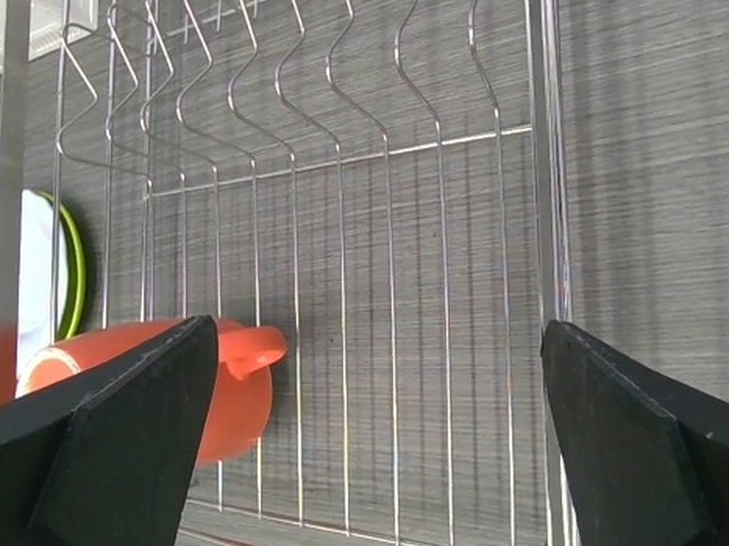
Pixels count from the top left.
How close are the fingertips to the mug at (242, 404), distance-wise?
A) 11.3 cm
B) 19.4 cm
B) 19.4 cm
